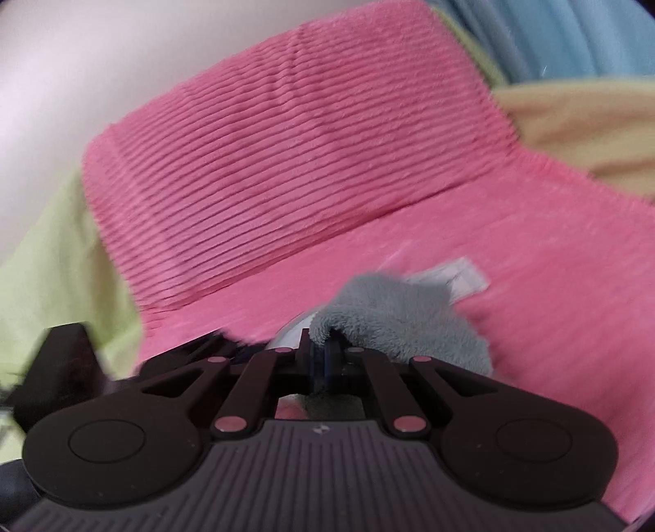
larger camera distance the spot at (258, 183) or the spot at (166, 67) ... spot at (166, 67)
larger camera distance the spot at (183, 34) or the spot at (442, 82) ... spot at (183, 34)
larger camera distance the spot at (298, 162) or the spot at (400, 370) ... spot at (298, 162)
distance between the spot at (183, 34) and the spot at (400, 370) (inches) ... 36.1
